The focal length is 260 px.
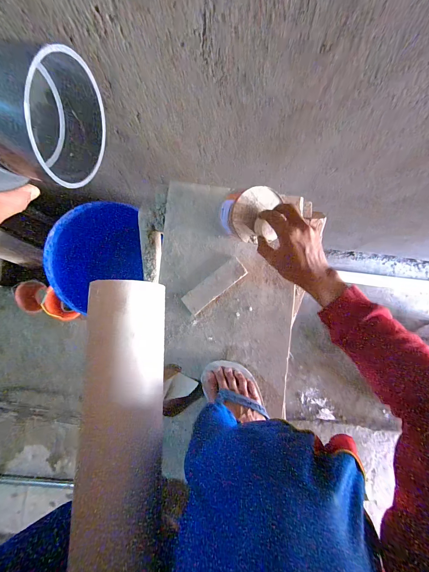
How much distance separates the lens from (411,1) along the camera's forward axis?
416 millimetres

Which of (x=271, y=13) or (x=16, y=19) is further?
(x=16, y=19)

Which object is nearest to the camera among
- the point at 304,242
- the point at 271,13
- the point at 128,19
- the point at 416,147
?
the point at 304,242

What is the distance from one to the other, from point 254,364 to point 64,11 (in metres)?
0.80

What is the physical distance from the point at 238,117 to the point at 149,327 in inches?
27.09

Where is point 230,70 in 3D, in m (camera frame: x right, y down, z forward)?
(0.035, -0.487, 0.577)

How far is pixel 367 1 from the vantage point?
16.58 inches

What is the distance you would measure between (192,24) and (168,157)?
18.76 inches

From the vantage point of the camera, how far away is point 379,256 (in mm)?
2404

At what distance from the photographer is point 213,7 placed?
18.07 inches

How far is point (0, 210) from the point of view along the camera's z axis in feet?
0.74

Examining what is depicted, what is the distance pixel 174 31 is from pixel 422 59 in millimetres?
499

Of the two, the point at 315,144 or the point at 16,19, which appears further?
the point at 315,144

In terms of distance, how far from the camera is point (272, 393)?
1.807 ft

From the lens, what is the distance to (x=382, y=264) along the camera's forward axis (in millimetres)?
2495

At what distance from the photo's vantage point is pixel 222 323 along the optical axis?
549 millimetres

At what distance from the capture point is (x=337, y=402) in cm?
231.9

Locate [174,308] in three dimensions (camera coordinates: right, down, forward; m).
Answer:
(-0.086, 0.048, 0.558)

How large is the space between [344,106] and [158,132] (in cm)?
54.6

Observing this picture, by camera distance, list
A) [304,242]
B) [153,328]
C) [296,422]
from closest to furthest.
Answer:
[153,328]
[304,242]
[296,422]

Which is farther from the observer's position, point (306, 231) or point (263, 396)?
point (263, 396)

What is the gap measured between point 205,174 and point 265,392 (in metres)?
0.82

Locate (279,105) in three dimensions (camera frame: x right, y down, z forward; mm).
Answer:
(168, -466, 660)
